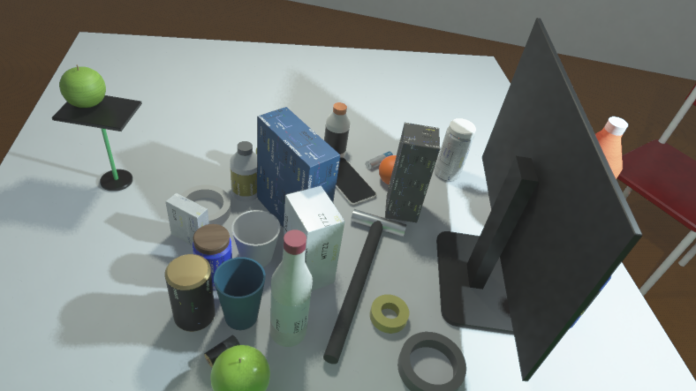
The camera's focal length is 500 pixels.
[request] Depth reading at the cup @ (239, 283)? Measure in mm. Tell me briefly.
[reply] 828 millimetres from the camera.
[request] Depth reading at the bottle @ (337, 129)? Measure in mm. Tell me briefly.
[reply] 1105 millimetres from the camera.
[request] Depth reading at the battery @ (220, 348)? Measure in mm. Tell me briefly.
[reply] 768 millimetres from the camera.
[request] Depth reading at the point at (420, 381)? Measure in mm. Tell me briefly.
[reply] 772 millimetres from the camera.
[request] Depth reading at the point at (330, 185)? Measure in mm. Tell me briefly.
[reply] 889 millimetres from the camera.
